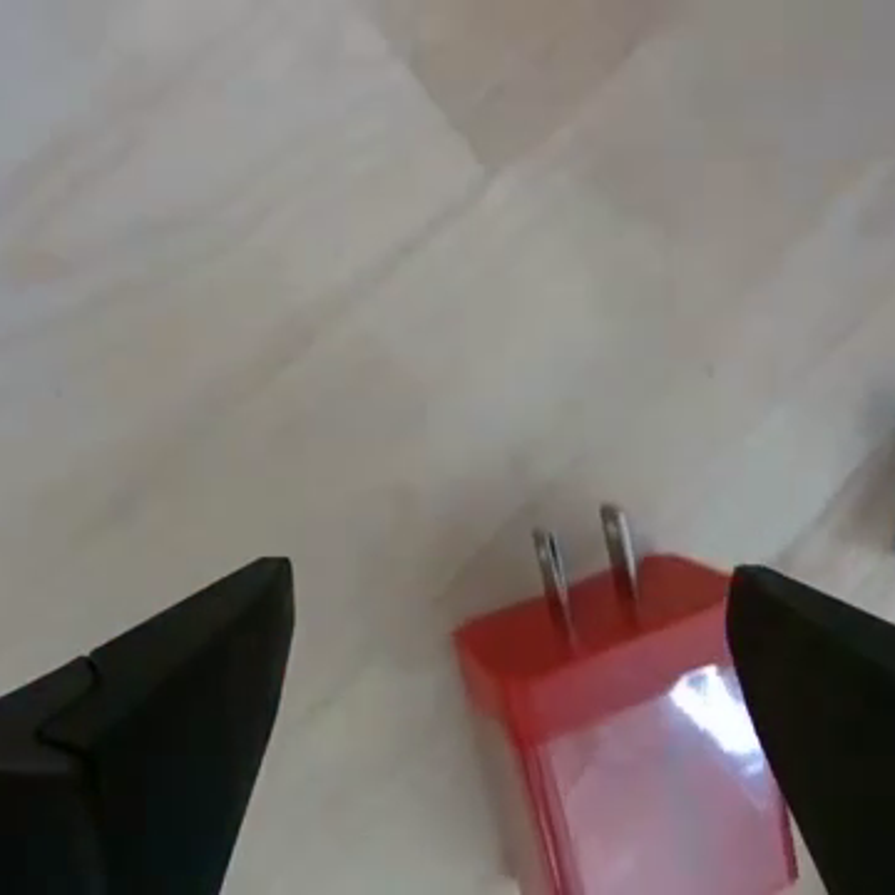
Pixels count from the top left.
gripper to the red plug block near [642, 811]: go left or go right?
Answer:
right
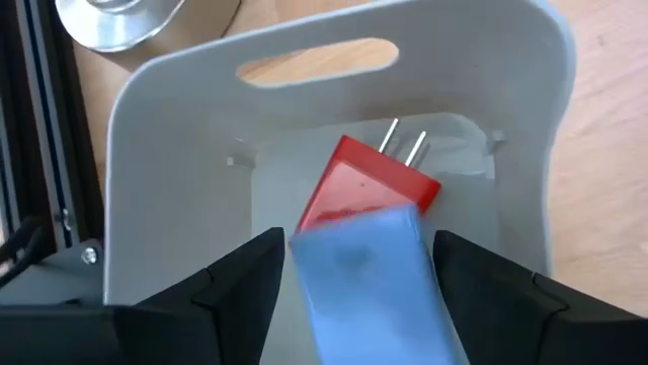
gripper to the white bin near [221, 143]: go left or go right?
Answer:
left
